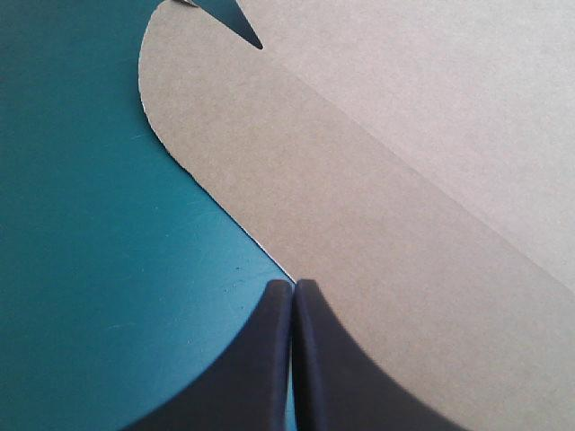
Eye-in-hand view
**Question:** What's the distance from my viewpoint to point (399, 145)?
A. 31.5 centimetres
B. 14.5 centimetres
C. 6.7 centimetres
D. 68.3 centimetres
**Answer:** A.

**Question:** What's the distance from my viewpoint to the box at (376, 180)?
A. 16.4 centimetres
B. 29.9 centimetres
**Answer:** B.

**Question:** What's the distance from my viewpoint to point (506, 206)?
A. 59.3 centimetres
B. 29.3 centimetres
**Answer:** B.

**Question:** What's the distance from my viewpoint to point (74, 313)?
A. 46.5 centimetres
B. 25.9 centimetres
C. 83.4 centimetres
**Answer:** B.

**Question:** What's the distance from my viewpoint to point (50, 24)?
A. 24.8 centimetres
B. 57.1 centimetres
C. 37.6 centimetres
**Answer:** C.

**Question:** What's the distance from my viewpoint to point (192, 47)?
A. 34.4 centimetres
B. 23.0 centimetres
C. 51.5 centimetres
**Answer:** A.

